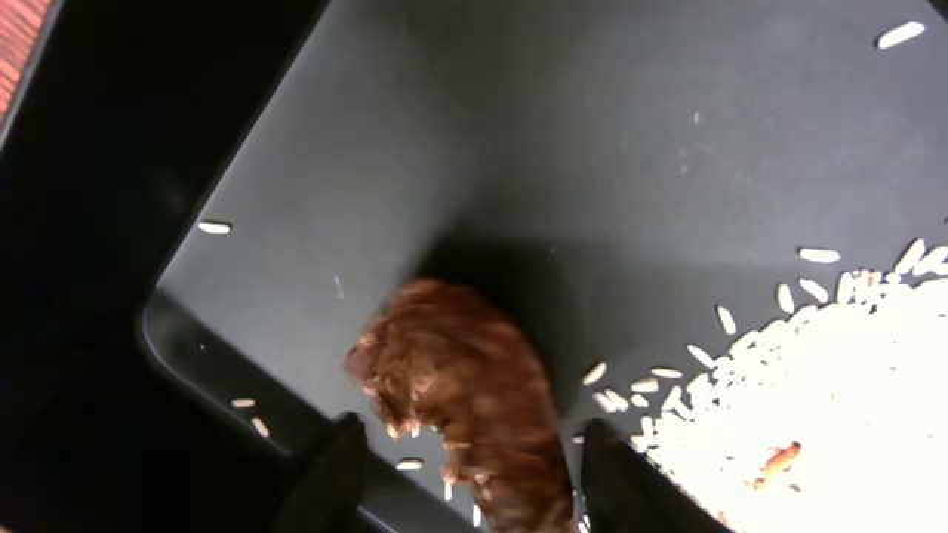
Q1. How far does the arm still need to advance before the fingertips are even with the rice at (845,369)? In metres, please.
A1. About 0.010 m.

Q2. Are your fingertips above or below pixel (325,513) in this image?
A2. The fingertips appear above pixel (325,513) in the image.

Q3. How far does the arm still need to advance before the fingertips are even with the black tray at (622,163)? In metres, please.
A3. About 0.022 m.

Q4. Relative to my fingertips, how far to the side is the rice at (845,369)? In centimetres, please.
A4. Something like 7.8 cm to the right.

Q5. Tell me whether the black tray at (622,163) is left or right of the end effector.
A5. Right, judging by the image.

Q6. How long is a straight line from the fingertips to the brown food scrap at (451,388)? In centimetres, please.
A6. I'd put it at 1.4 cm.

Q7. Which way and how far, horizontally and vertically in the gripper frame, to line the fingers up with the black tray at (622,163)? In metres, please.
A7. You'd move 0.029 m to the right and 0.049 m up.

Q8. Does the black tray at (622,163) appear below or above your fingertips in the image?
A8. The black tray at (622,163) appears above the fingertips in the image.

